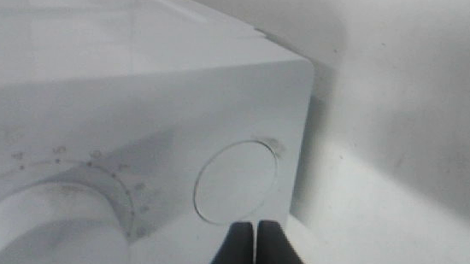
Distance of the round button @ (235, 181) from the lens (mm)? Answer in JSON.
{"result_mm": 155}
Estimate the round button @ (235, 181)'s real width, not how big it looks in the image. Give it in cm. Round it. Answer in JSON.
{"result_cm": 3}
